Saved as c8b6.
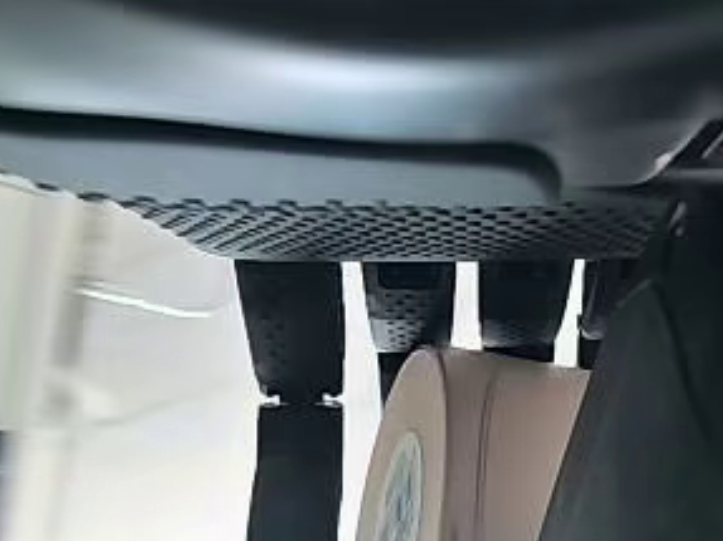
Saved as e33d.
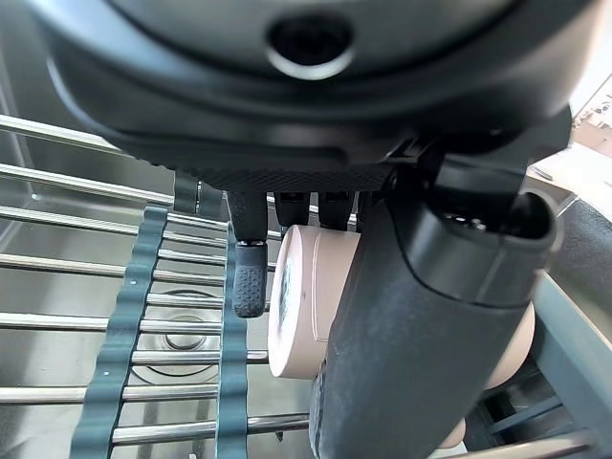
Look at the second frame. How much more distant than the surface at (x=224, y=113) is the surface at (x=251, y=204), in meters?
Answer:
It's 0.079 m deeper.
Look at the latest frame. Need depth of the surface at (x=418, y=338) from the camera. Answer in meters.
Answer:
0.069 m.
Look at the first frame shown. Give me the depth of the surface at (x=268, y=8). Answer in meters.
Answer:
I'd say 0.055 m.
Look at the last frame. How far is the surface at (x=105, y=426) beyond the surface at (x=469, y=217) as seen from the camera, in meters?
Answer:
Around 0.057 m, I think.
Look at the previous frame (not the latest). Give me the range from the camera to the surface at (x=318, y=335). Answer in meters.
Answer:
Somewhere near 0.147 m.
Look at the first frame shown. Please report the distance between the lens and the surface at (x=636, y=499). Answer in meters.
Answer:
Roughly 0.065 m.
